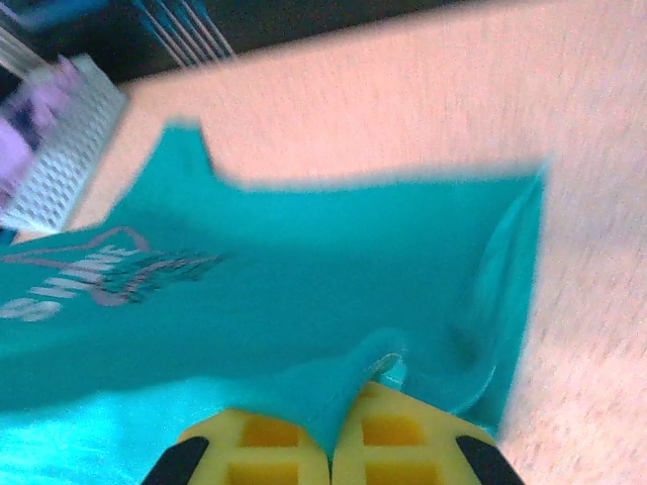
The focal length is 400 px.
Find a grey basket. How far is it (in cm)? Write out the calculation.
Location: (41, 206)
Opposite edges: (30, 229), (103, 73)
Span in the image = sqrt((103 - 30)^2 + (229 - 73)^2) = 172 px
True span: about 27.6 cm
Distance from the camera = focal length * true span / span in the image = 400 * 27.6 / 172 = 64.2 cm
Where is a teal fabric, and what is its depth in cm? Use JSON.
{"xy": [189, 245], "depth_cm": 44.7}
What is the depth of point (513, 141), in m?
0.35
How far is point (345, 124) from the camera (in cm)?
45.2
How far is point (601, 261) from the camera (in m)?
0.29
